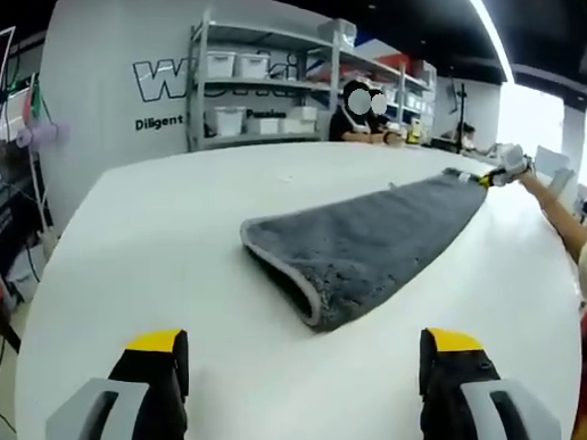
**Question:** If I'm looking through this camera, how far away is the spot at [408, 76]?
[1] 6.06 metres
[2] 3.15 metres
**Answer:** 2

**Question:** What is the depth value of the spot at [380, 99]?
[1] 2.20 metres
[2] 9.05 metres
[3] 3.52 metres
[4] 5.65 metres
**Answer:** 1

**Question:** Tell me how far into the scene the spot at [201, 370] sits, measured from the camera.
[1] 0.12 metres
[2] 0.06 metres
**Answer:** 1

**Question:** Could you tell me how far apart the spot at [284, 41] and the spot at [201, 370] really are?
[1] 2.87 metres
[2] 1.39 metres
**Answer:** 1

